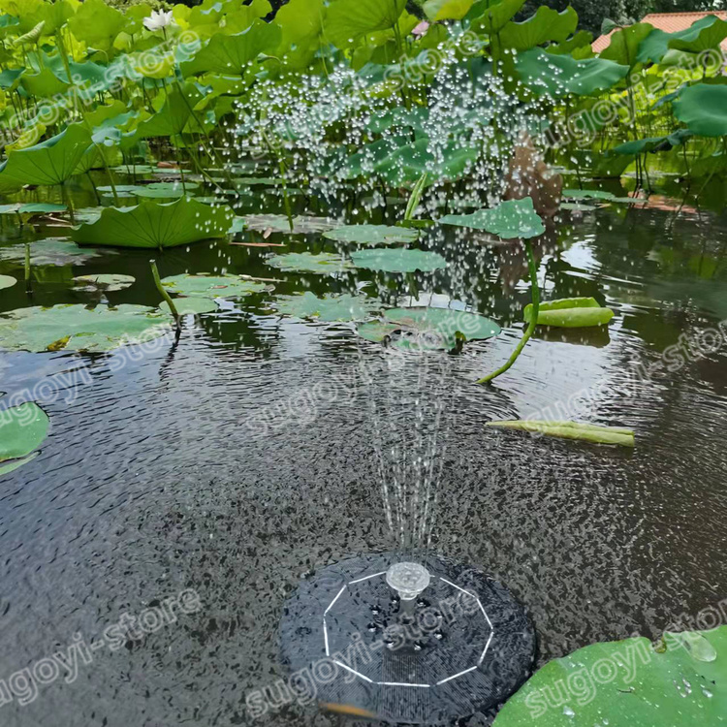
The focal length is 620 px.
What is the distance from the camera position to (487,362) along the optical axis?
166 cm

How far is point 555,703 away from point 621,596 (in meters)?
0.31

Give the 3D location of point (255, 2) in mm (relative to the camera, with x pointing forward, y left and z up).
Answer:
(4082, 717, 2395)

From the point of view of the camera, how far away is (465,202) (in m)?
3.71

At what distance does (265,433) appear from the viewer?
1293 millimetres

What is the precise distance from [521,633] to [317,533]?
0.35 m

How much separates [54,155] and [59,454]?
1.75 metres

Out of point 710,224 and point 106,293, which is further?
point 710,224

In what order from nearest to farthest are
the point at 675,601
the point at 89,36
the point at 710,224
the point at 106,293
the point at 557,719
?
1. the point at 557,719
2. the point at 675,601
3. the point at 106,293
4. the point at 710,224
5. the point at 89,36

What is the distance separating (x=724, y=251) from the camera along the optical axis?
294 centimetres

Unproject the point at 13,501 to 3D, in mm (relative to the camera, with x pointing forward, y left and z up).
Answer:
(1054, 600, -237)

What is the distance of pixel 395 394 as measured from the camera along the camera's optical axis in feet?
4.84

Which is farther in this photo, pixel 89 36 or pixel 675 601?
pixel 89 36

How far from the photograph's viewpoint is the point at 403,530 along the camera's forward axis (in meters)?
1.01

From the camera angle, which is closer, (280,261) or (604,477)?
(604,477)

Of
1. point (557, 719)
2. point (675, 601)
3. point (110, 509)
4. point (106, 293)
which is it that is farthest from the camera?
point (106, 293)

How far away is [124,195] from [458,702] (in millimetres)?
4466

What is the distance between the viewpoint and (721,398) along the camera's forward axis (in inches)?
57.7

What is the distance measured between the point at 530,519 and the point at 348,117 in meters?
4.24

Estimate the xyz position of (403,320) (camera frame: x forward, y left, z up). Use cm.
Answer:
(181, -12, 13)

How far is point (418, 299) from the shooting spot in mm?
2174

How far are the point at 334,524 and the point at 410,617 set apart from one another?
0.83ft

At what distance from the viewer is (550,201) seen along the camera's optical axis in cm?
339
